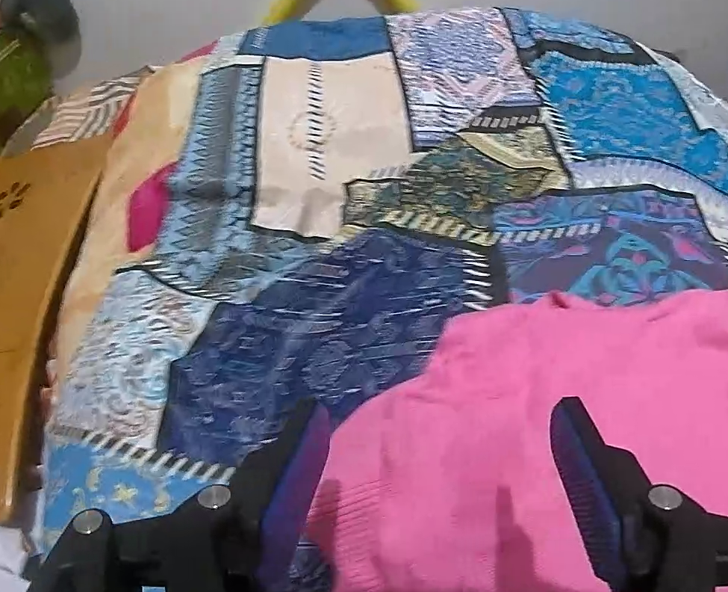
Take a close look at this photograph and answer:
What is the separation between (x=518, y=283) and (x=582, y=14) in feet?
4.795

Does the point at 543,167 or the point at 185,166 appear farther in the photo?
the point at 185,166

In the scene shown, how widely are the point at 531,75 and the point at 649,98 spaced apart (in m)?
0.169

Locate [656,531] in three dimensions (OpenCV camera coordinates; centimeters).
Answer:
(4.9, 4.2, 6.0)

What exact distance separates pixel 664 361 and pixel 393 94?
1.373 ft

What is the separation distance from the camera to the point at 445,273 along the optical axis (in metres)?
0.289

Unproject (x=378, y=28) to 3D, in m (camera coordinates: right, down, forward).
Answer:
(0.007, -0.377, 0.574)

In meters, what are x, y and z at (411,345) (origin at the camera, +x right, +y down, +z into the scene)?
(0.026, 0.028, 0.255)

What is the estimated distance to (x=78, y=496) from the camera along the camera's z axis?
0.220 metres

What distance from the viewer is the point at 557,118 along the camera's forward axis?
0.424 meters

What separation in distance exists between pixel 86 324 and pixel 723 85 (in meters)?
2.269

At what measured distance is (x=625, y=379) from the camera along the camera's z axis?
195 mm

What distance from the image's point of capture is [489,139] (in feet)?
1.429

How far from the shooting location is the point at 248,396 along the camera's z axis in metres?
0.273

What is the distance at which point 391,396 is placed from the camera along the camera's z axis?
21.5 centimetres

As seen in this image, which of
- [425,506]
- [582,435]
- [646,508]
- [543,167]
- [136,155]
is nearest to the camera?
[646,508]

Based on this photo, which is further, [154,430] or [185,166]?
[185,166]

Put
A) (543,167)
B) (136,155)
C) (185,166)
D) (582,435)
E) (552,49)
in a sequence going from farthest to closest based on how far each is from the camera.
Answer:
(552,49) > (136,155) > (185,166) > (543,167) > (582,435)

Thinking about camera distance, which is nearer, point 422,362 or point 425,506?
point 425,506

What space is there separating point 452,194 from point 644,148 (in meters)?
0.214

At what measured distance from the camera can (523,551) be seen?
0.150 m

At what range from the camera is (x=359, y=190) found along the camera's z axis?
0.448 metres

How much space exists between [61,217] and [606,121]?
0.633 metres
